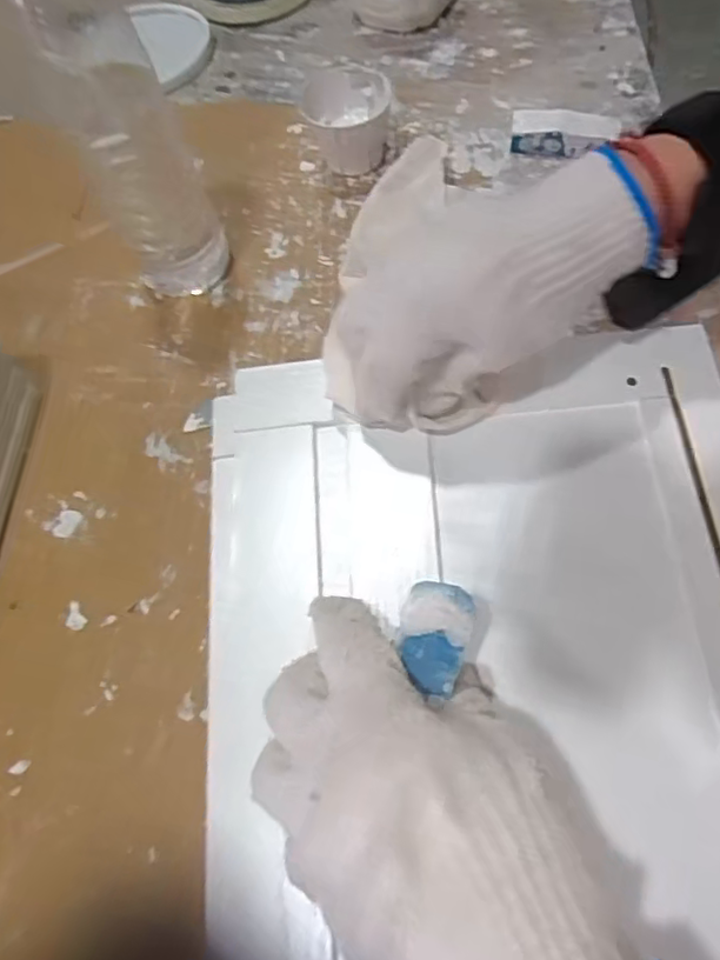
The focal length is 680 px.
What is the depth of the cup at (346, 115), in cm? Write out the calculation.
Opposite edges: (346, 65), (346, 178)
Physical size ≈ 8.1 cm
Size in pixels = 178 - 65 = 113 px
Distance from the camera = focal length * physical size / size in pixels = 680 * 8.1 / 113 = 48.7 cm
